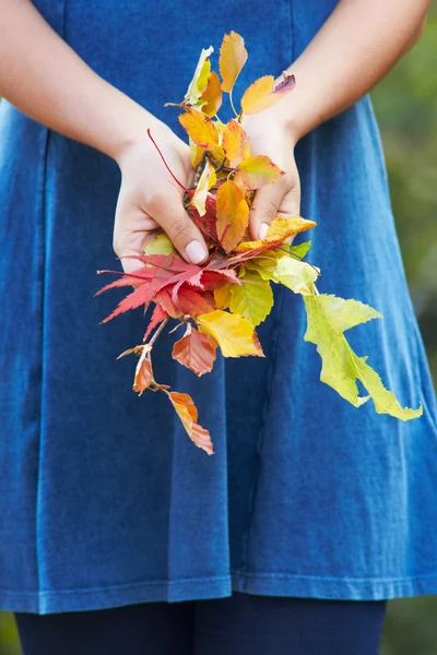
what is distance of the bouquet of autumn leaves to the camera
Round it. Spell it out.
one hundred thirty-one centimetres

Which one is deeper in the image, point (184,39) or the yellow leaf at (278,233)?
point (184,39)

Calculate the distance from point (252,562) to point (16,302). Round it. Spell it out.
thirty-two centimetres

